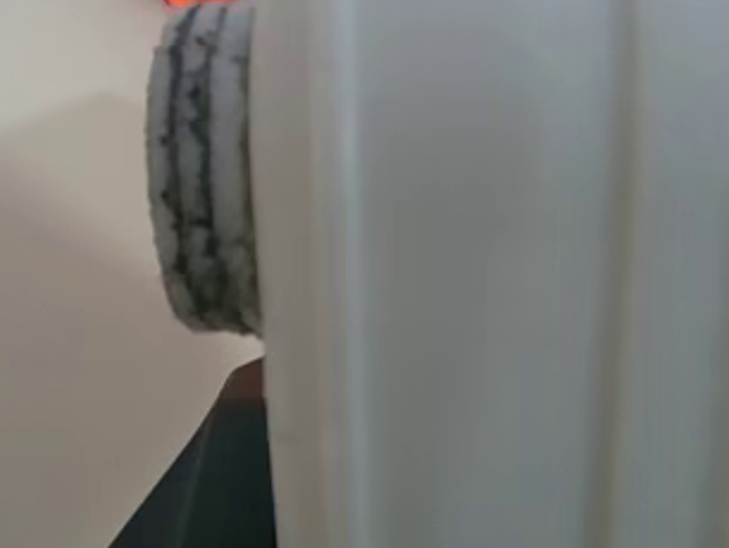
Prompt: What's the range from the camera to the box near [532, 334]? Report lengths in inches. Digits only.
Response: 2.3

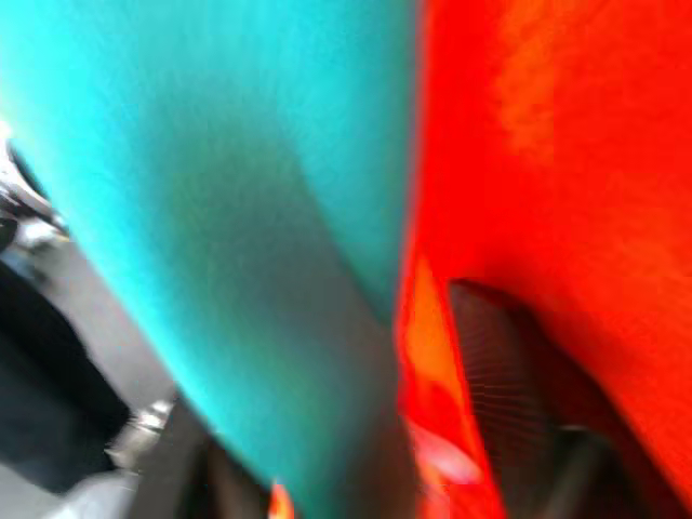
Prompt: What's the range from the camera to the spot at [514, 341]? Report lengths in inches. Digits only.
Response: 2.7

